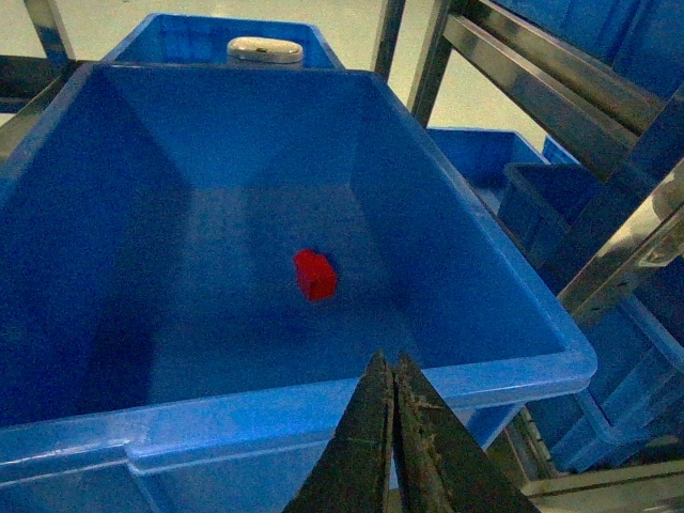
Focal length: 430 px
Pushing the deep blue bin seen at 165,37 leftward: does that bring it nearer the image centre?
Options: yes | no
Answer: no
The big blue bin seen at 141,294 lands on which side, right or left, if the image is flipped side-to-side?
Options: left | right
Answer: right
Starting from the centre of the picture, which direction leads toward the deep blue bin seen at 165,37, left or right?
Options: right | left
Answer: left
